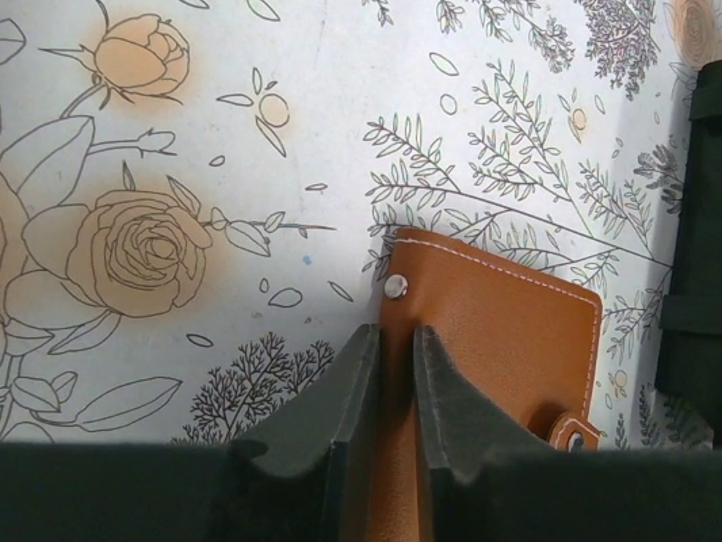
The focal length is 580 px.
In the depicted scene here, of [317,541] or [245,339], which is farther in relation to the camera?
[245,339]

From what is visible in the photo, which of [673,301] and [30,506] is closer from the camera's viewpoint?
[30,506]

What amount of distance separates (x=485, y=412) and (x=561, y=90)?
145 millimetres

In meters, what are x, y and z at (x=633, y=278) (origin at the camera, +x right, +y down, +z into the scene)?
(0.107, 0.003, 0.221)

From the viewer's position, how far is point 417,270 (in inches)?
5.87

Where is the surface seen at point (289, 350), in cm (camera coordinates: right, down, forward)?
(-1.7, 1.9, 14.1)

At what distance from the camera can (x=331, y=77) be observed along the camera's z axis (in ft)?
0.476

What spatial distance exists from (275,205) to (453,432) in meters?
0.076

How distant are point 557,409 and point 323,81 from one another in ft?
0.378

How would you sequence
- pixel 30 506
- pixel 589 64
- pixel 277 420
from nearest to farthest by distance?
pixel 30 506
pixel 277 420
pixel 589 64

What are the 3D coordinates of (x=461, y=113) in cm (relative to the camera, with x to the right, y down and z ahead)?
(3.0, -4.6, 16.9)

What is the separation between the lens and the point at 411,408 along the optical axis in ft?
0.473

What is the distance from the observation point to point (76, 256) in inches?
4.55

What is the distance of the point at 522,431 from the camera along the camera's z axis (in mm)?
78

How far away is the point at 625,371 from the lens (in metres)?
0.219

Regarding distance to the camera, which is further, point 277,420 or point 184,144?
point 184,144

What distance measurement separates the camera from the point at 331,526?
0.065 metres

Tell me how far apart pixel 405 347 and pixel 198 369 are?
1.95 inches

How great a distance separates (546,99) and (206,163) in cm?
11.8

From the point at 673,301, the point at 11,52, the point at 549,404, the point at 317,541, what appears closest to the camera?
the point at 317,541

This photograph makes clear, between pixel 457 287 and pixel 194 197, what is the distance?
69 mm

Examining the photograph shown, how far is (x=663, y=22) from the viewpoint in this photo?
23.0cm

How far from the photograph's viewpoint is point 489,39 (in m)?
0.175
